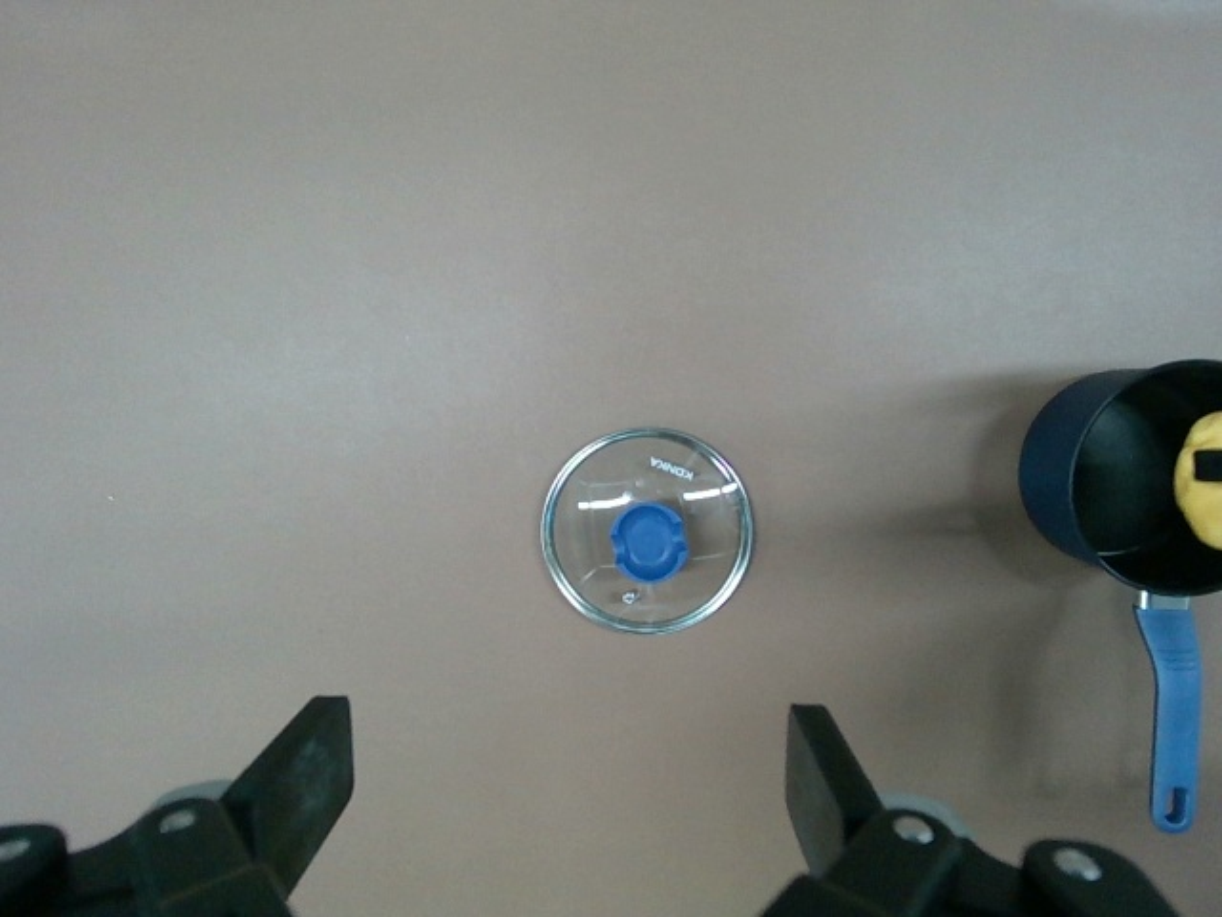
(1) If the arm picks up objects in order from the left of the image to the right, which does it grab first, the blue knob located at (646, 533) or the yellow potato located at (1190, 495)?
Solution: The blue knob.
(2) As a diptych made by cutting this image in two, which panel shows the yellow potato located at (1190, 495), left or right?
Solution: Right.
